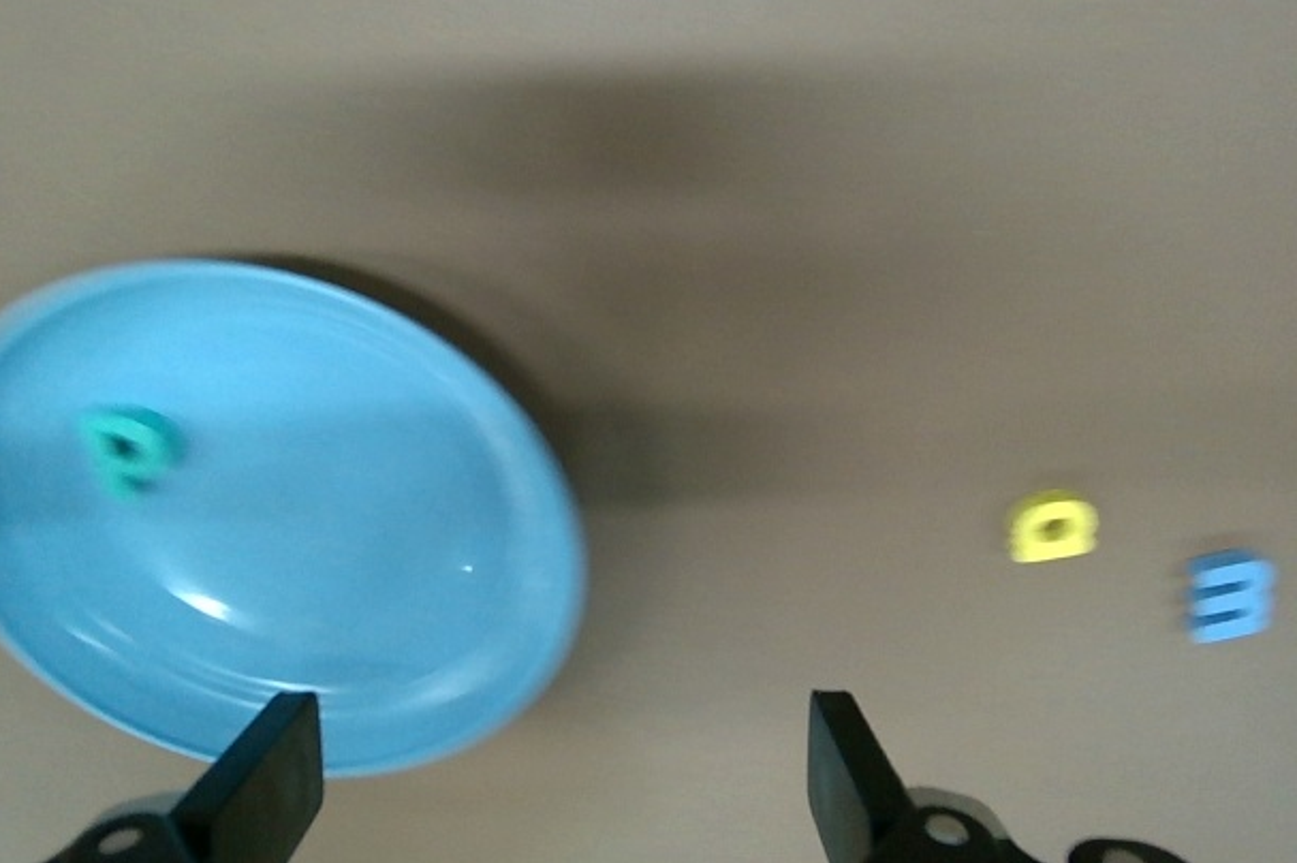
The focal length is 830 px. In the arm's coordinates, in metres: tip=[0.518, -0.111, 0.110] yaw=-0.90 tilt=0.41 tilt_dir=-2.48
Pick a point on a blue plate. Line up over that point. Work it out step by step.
Blue plate: at (251, 518)
Where the gripper would land: (586, 416)
Gap right in the image ≈ -0.114 m
Gap up in the image ≈ -0.034 m
Image right, in the arm's axes = (cos(yaw), sin(yaw)) = (cos(-0.90), sin(-0.90)) = (0.622, -0.783)
Image up, in the arm's axes = (-sin(yaw), cos(yaw)) = (0.783, 0.622)
Move = gap right * image right + gap up * image up = -0.114 * (0.622, -0.783) + (-0.034) * (0.783, 0.622) = (-0.098, 0.068) m
Target = tip + move = (0.518, -0.111) + (-0.098, 0.068) = (0.420, -0.043) m
Length of the move = sqrt((-0.098)^2 + 0.068^2) = 0.119 m
Lined up before the move (within 0.02 m)? 0.119 >= 0.02, so no
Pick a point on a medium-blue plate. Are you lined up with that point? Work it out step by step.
Medium-blue plate: at (315, 582)
Where the gripper would land: (586, 416)
Gap right in the image ≈ -0.097 m
Gap up in the image ≈ -0.061 m
Image right, in the arm's axes = (cos(yaw), sin(yaw)) = (cos(-0.90), sin(-0.90)) = (0.622, -0.783)
Image up, in the arm's axes = (-sin(yaw), cos(yaw)) = (0.783, 0.622)
Move = gap right * image right + gap up * image up = -0.097 * (0.622, -0.783) + (-0.061) * (0.783, 0.622) = (-0.108, 0.038) m
Target = tip + move = (0.518, -0.111) + (-0.108, 0.038) = (0.410, -0.073) m
Length of the move = sqrt((-0.108)^2 + 0.038^2) = 0.114 m
Lined up (within 0.02 m)? 0.114 >= 0.02, so no
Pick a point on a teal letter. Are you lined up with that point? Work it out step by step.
Teal letter: at (129, 447)
Where the gripper would land: (586, 416)
Gap right in the image ≈ -0.144 m
Gap up in the image ≈ -0.003 m
Image right, in the arm's axes = (cos(yaw), sin(yaw)) = (cos(-0.90), sin(-0.90)) = (0.622, -0.783)
Image up, in the arm's axes = (-sin(yaw), cos(yaw)) = (0.783, 0.622)
Move = gap right * image right + gap up * image up = -0.144 * (0.622, -0.783) + (-0.003) * (0.783, 0.622) = (-0.092, 0.111) m
Target = tip + move = (0.518, -0.111) + (-0.092, 0.111) = (0.426, 0.000) m
Length of the move = sqrt((-0.092)^2 + 0.111^2) = 0.144 m
Lined up (within 0.02 m)? 0.144 >= 0.02, so no
